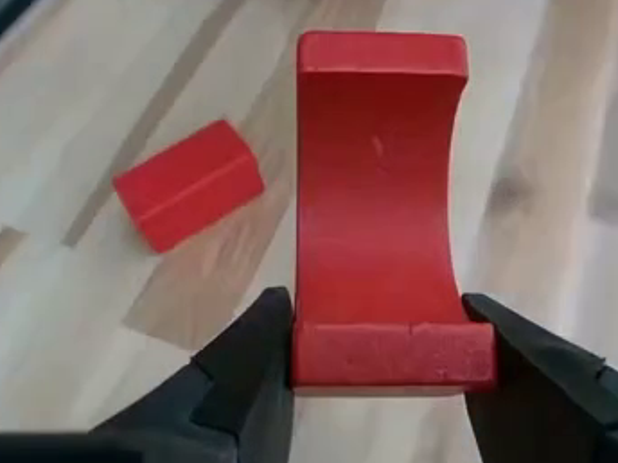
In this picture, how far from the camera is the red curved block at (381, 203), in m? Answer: 0.104
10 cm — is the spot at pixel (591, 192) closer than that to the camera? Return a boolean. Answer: false
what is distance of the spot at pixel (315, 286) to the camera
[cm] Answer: 9.8
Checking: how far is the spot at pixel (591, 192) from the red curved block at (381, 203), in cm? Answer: 19.8
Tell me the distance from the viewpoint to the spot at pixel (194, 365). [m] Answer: 0.076
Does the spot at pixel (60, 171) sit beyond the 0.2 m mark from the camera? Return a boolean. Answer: true
